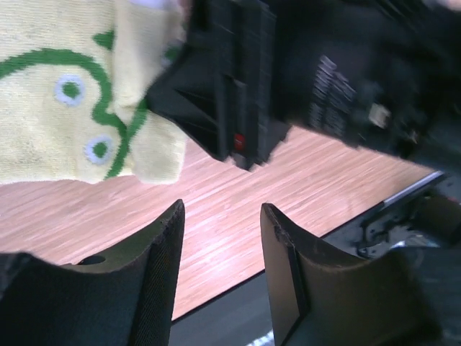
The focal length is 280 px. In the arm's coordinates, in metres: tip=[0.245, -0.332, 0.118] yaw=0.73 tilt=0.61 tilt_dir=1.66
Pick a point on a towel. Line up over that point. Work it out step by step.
Towel: pixel (81, 60)
Going straight down, the gripper lands at: (185, 160)
Gap right in the image: about -0.060 m
Gap up in the image: about 0.071 m
Image right, in the arm's axes = (cos(yaw), sin(yaw)) = (cos(0.73), sin(0.73)) = (0.745, 0.667)
Image up, in the arm's axes = (-sin(yaw), cos(yaw)) = (-0.667, 0.745)
Move = gap right * image right + gap up * image up = -0.060 * (0.745, 0.667) + 0.071 * (-0.667, 0.745) = (-0.092, 0.013) m
Target = tip + move = (0.245, -0.332) + (-0.092, 0.013) = (0.153, -0.319) m
Distance to move = sqrt((-0.092)^2 + 0.013^2) = 0.093 m
Lined up before moving (within 0.02 m)? 0.093 >= 0.02, so no
